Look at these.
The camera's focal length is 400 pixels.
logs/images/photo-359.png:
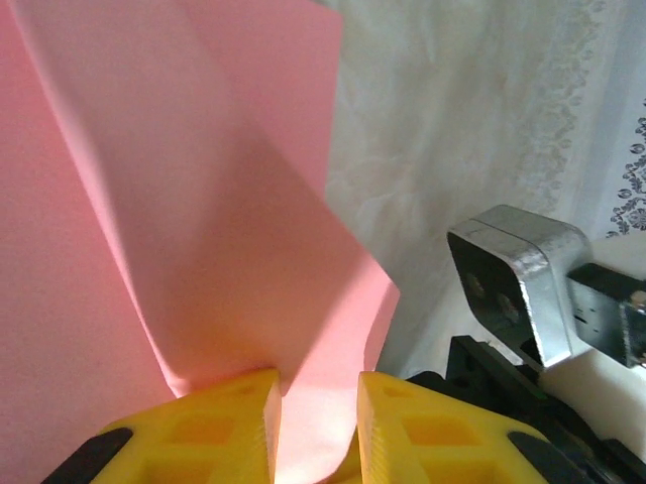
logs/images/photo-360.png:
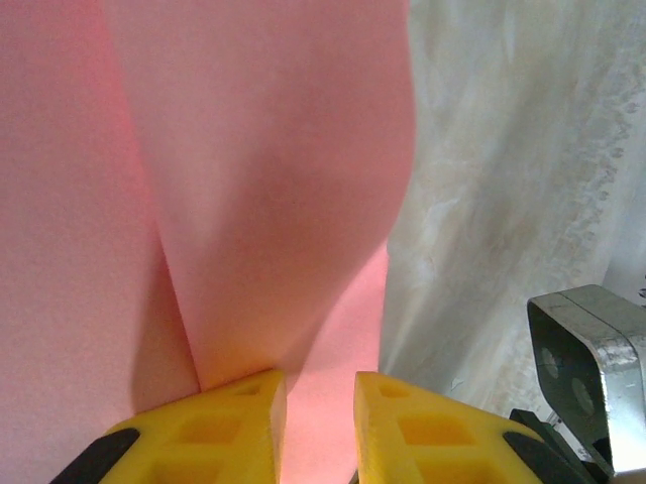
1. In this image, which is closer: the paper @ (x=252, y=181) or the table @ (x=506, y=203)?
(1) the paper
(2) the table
1
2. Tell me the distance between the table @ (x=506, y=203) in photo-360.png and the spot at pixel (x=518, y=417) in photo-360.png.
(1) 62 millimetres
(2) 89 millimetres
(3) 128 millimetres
2
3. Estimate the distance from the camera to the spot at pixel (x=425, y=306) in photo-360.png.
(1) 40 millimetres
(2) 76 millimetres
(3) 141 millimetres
3
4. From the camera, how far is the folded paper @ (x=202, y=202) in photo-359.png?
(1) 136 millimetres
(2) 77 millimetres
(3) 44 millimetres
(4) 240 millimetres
2
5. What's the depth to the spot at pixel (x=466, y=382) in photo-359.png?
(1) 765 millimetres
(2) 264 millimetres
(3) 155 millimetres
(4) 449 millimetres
3
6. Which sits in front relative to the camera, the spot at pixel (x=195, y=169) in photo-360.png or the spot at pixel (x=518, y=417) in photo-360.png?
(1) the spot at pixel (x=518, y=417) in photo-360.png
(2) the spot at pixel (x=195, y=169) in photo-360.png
2
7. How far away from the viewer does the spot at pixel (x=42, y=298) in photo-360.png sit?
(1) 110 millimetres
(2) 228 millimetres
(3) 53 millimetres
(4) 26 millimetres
3
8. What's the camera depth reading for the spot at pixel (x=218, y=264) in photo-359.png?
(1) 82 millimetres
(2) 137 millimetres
1
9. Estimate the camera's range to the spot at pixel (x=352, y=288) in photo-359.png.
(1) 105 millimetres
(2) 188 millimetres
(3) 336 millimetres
1
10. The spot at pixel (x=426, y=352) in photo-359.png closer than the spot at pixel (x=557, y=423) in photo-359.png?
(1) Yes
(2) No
2
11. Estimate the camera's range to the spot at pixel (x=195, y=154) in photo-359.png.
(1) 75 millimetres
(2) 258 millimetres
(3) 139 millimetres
1
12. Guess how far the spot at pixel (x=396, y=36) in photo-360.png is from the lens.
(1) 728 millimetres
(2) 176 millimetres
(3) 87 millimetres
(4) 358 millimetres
3
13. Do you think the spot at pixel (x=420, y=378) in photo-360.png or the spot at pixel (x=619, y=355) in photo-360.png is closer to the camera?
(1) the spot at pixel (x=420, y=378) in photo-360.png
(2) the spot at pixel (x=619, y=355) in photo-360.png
2
